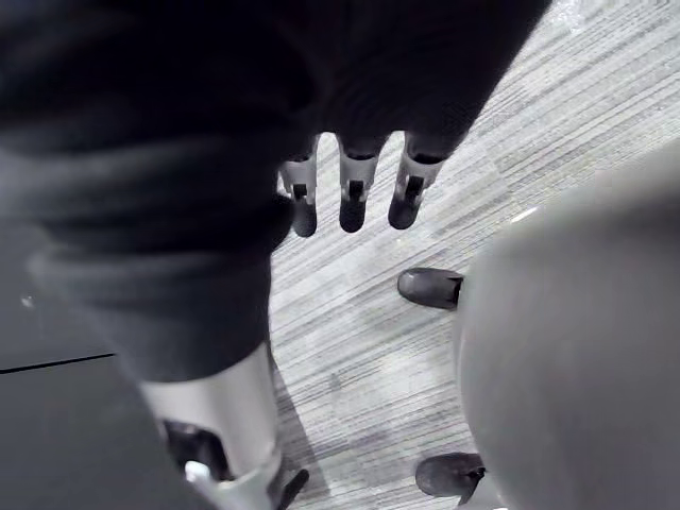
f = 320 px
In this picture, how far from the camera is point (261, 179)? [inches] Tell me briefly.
2.6 inches, roughly.

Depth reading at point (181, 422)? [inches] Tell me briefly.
Around 3.1 inches.

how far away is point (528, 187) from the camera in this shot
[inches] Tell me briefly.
Depth: 21.6 inches.

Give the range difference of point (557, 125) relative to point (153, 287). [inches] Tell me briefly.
Something like 18.6 inches.

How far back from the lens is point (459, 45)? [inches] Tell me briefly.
Approximately 2.9 inches.

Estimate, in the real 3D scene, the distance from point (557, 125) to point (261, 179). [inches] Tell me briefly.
That's roughly 25.6 inches.

